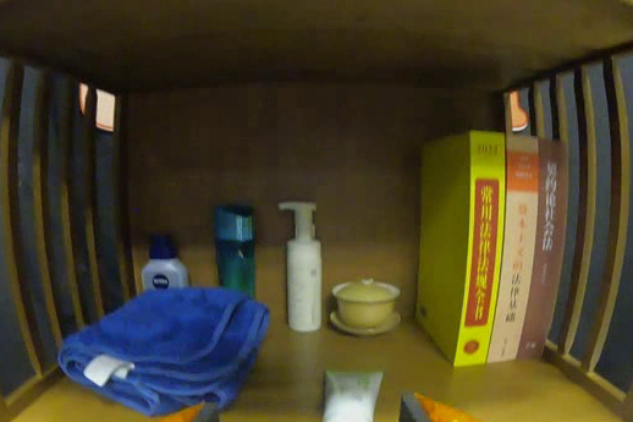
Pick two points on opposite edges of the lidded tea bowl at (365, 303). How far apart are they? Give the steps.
True size ≈ 7.9 cm
Edge pixels: (332, 307), (397, 307)
Size in pixels = 397 - 332 = 65 px
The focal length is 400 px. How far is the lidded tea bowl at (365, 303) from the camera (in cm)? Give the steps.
Distance = focal length * true size / size in pixels = 400 * 7.9 / 65 = 48.6 cm
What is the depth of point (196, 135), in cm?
49.2
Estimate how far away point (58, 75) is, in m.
0.343
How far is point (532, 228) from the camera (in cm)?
35.0
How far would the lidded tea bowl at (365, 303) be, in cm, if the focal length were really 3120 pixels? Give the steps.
Distance = focal length * true size / size in pixels = 3120 * 7.9 / 65 = 379.2 cm
